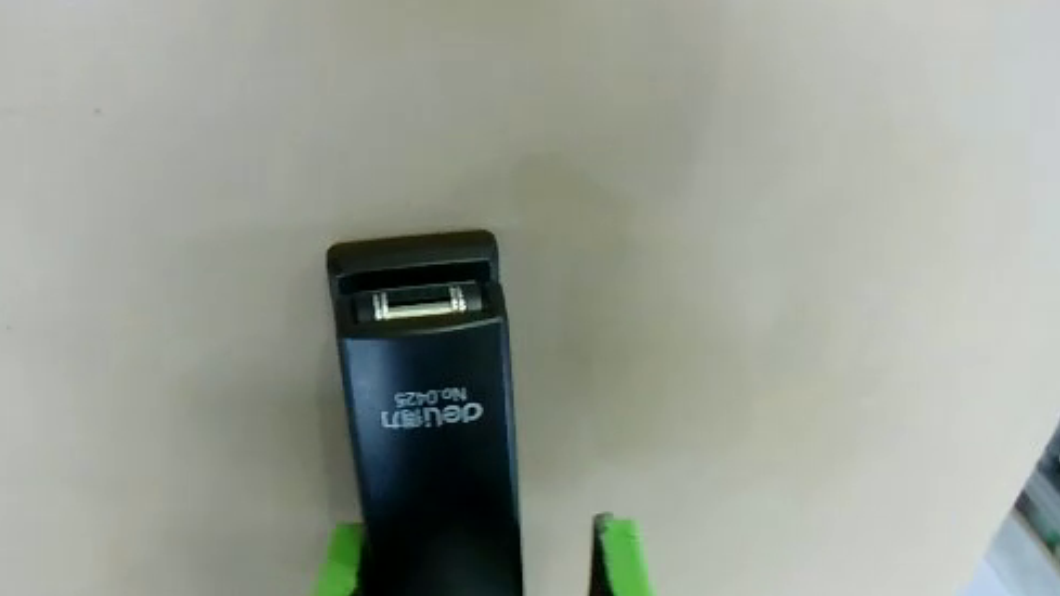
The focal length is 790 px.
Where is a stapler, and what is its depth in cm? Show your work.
Pixel: (441, 519)
Edges: (363, 519), (515, 501)
Apparent size = sqrt((515 - 363)^2 + (519 - 501)^2) = 153 px
Actual size: about 2.7 cm
Depth = focal length * actual size / apparent size = 790 * 2.7 / 153 = 13.9 cm
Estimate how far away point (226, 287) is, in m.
0.150
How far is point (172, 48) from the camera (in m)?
0.126
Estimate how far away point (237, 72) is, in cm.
13.0
